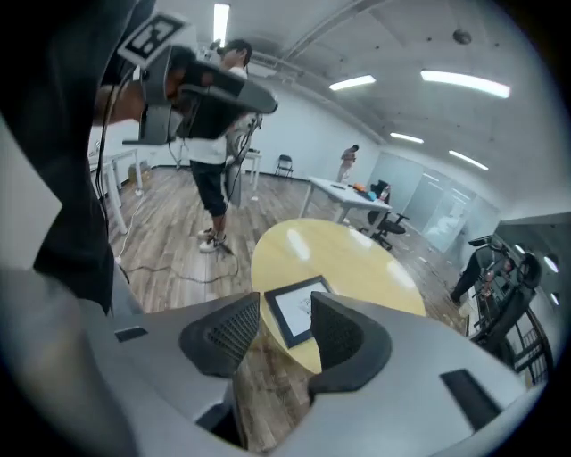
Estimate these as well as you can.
**Question:** how far away is point [194, 275] from the camera in this shot
**Answer:** 94.1 centimeters

**Question:** how far away is point [362, 178] from the camera in this shot
**Answer:** 563.8 centimeters

**Question:** how far away is point [327, 141] from the camera in this shot
**Answer:** 423.0 centimeters

**Question:** how far away is point [309, 251] from the camera in this shot
**Answer:** 41.9 centimeters

**Question:** how far away is point [181, 268] from the camera in this shot
**Answer:** 94.6 centimeters

**Question:** how far away is point [282, 169] from the camera in this shot
**Answer:** 407.9 centimeters

**Question:** For this image, determine the depth of point [360, 236].
**Answer:** 59.0 centimeters

**Question:** Between point [282, 169] and point [194, 275], how far is it?
**Answer:** 390.3 centimeters

